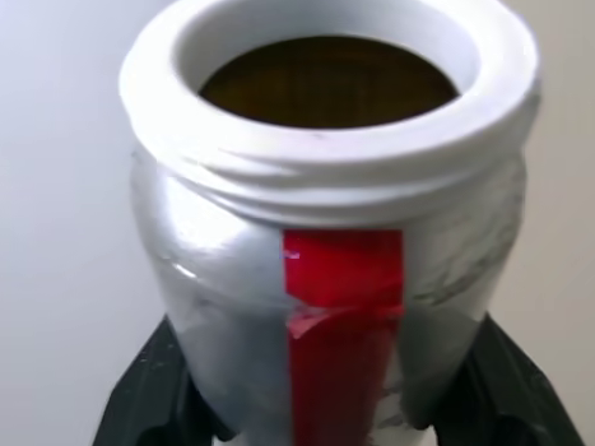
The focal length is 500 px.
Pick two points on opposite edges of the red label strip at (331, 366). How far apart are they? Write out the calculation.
Physical span: about 1.3 cm
Edges: (289, 366), (386, 366)
Apparent span = 386 - 289 = 97 px
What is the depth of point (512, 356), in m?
0.086
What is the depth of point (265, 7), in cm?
7.1
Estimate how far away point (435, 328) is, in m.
0.066
